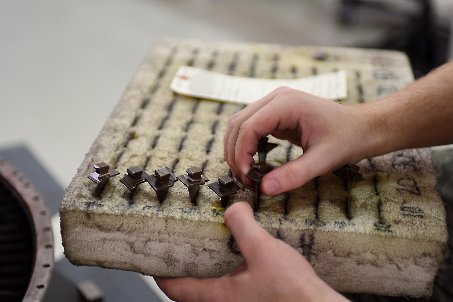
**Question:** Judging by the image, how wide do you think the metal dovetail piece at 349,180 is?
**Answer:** 2.2 cm.

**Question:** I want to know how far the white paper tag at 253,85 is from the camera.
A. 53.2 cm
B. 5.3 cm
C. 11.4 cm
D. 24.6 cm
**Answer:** A

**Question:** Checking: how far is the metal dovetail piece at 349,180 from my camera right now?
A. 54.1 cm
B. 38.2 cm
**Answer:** B

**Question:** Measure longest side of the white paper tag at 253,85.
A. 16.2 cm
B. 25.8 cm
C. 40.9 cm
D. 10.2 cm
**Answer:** A

